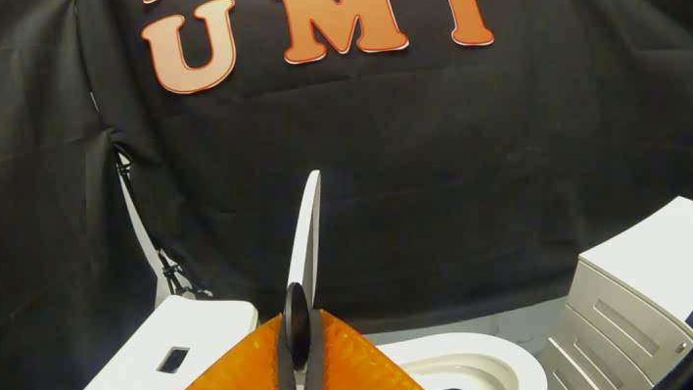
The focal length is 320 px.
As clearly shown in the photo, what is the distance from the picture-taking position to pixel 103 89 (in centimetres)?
81.5

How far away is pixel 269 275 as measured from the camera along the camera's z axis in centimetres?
120.4

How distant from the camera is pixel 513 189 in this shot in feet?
3.399

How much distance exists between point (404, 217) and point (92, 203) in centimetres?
104.6

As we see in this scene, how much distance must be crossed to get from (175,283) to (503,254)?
138.9cm

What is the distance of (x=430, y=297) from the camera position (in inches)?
48.38

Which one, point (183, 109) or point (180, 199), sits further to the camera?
point (180, 199)

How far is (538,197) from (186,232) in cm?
138.5

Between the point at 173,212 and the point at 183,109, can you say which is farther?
the point at 173,212

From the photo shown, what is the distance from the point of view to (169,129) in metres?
0.947

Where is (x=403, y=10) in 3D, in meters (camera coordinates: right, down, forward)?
(0.197, -0.637, 0.817)

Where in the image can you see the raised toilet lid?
[305, 235]

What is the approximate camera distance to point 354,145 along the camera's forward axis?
3.155 ft

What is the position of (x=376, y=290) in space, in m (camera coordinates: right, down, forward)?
(0.124, 0.423, 1.196)

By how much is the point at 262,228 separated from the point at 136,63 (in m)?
0.820

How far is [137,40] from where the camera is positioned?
79.3 cm

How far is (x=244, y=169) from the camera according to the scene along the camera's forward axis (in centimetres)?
99.4

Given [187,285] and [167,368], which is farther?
[187,285]
